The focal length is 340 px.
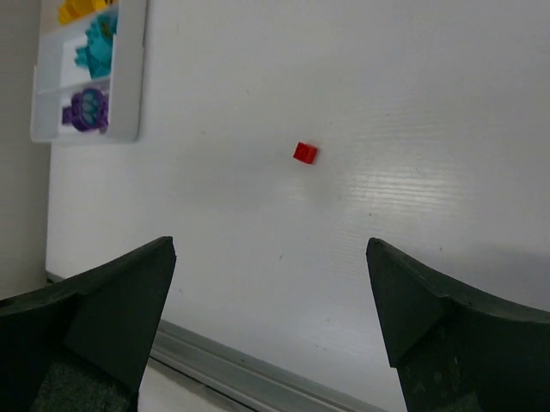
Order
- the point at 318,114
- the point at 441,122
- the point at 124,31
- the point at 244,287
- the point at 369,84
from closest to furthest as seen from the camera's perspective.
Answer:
the point at 441,122 → the point at 369,84 → the point at 318,114 → the point at 244,287 → the point at 124,31

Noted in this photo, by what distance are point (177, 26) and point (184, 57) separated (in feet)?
0.158

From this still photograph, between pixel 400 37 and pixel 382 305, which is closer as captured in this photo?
pixel 382 305

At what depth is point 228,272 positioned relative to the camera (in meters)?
0.370

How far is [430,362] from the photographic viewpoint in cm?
8.6

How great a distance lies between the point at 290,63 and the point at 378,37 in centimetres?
8.8

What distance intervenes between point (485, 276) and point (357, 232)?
99 millimetres

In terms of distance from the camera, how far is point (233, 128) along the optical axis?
371mm

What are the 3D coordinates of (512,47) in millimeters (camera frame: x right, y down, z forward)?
(156, -106, 225)

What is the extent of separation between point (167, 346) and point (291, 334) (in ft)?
0.673

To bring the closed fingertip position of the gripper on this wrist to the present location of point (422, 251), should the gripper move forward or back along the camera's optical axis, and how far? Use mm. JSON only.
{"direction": "forward", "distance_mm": 107}

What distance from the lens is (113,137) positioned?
456 millimetres

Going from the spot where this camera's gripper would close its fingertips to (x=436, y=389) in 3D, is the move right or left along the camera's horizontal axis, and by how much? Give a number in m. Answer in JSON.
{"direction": "right", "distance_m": 0.044}

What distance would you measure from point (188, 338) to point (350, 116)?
0.319 meters

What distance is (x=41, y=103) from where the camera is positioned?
595mm

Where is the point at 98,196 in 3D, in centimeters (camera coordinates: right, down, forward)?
(-29.4, -1.1, 53.4)

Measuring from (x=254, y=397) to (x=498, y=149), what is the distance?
32.6cm

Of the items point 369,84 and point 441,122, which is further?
point 369,84

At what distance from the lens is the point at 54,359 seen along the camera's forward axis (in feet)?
0.239

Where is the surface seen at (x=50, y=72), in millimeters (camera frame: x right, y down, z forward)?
(-421, -238, 603)

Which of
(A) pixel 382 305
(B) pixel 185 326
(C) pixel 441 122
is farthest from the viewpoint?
(B) pixel 185 326

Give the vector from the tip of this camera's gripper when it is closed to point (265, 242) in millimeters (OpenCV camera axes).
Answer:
(-12, 20, 193)

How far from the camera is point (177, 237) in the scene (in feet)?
1.381

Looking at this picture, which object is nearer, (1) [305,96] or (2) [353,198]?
(2) [353,198]

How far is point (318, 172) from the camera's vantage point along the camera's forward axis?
1.012ft

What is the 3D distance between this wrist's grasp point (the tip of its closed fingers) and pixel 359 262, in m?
0.155

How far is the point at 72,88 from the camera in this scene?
21.75 inches
